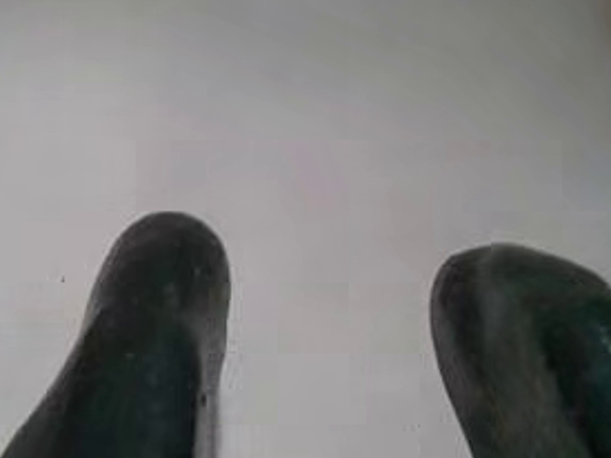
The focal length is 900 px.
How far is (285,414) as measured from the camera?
0.64m

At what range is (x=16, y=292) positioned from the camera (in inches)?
25.27

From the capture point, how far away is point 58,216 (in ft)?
2.13

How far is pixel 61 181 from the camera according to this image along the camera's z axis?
65.5 cm

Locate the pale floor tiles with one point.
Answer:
(276, 5)
